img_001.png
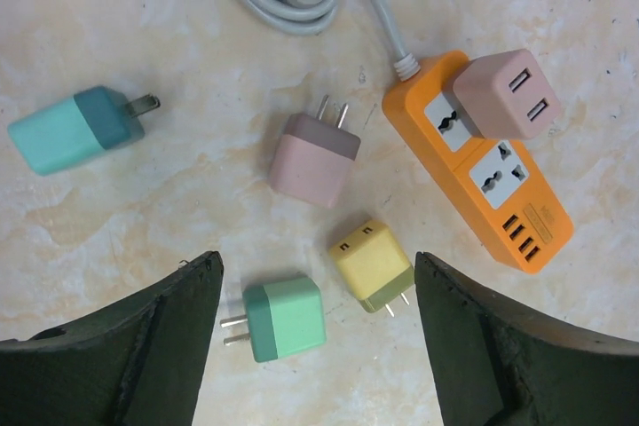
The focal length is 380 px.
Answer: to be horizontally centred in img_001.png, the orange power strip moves left.
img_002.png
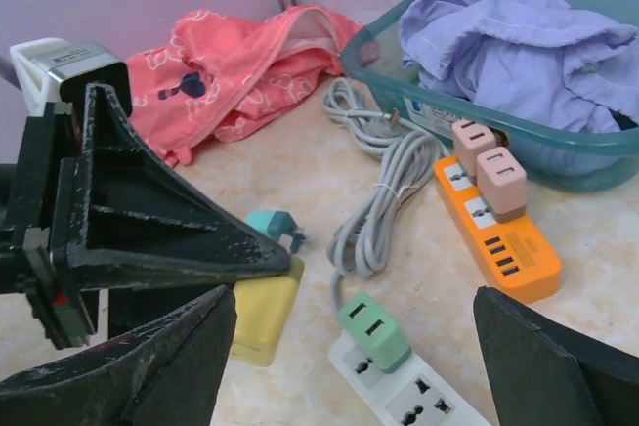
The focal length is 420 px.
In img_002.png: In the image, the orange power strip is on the right.
